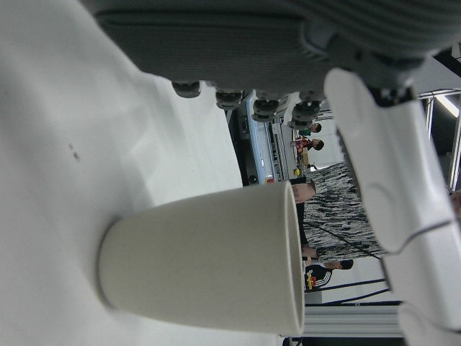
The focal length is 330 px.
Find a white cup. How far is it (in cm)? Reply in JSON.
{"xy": [212, 261], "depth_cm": 15.3}
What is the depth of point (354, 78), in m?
0.076
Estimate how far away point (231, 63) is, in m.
0.086
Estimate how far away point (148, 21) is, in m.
0.075
